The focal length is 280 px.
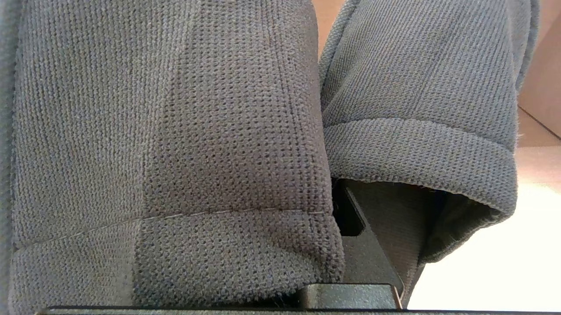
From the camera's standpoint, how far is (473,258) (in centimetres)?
80.4

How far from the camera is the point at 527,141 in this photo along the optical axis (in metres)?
1.191

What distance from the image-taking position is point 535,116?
129.6 centimetres

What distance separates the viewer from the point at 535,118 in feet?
4.266

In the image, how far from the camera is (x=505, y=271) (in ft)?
2.563

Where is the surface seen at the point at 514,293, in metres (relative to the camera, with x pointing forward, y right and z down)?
(0.736, 0.606, 0.356)

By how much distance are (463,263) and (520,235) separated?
0.787ft

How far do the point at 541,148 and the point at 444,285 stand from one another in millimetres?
845

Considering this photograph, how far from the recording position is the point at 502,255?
2.670 ft

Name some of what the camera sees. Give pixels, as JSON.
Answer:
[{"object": "slippers", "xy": [175, 152]}]

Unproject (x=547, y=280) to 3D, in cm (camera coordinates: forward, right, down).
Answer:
(76.6, 71.9, 33.2)

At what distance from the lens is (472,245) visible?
0.833 m

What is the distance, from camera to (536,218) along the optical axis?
2.989 ft

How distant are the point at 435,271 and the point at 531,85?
3.666 ft
